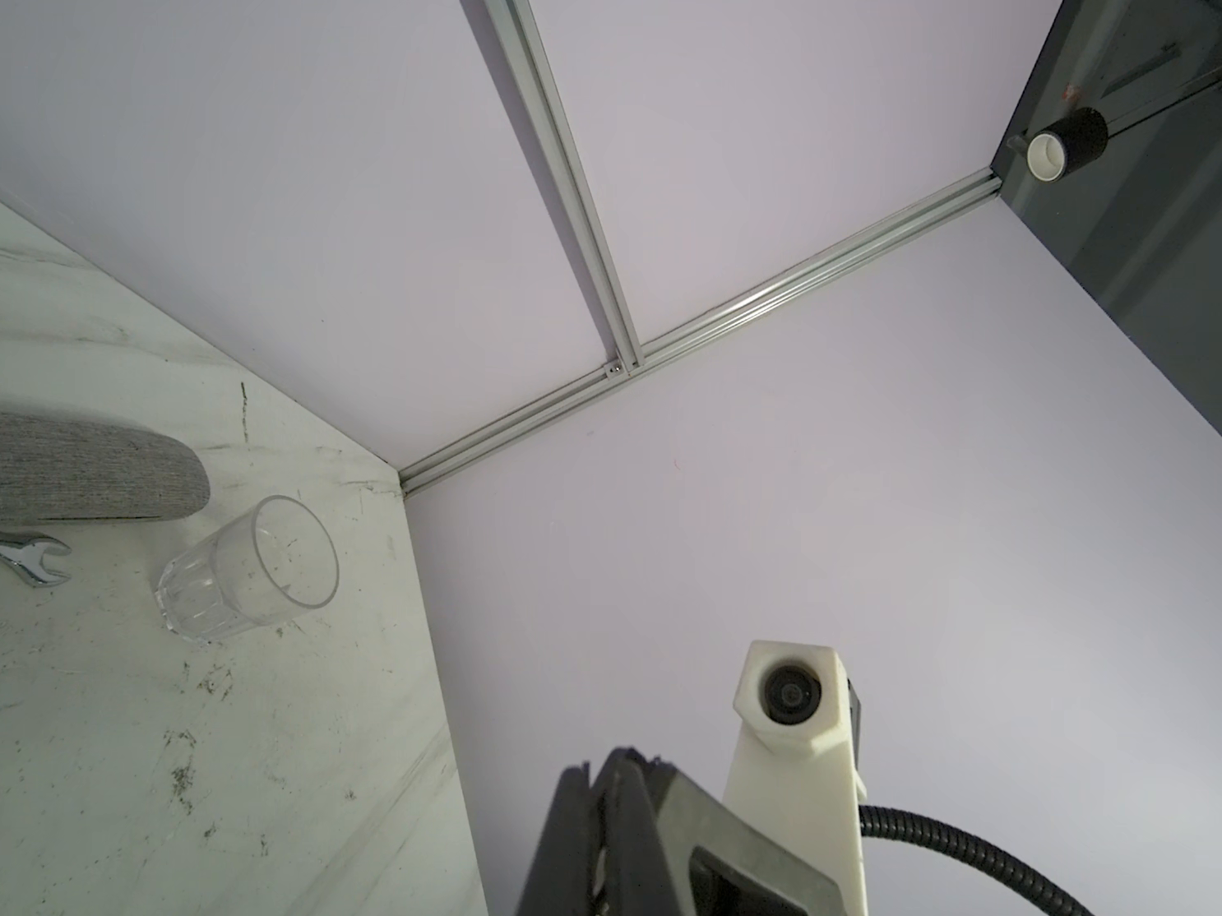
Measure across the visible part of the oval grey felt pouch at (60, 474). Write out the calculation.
Physical span ≈ 5.8 cm
Opposite edges: (60, 419), (60, 520)
Span in the image = 520 − 419 = 101 px
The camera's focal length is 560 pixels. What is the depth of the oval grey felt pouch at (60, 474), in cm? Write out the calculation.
Depth = focal length × physical span ÷ span in the image = 560 × 5.8 ÷ 101 = 32.2 cm
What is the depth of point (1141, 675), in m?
0.577
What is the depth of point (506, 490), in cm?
83.8
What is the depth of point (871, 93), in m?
0.601
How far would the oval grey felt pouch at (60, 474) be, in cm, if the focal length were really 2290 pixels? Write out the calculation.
Depth = focal length × physical span ÷ span in the image = 2290 × 5.8 ÷ 101 = 131.5 cm
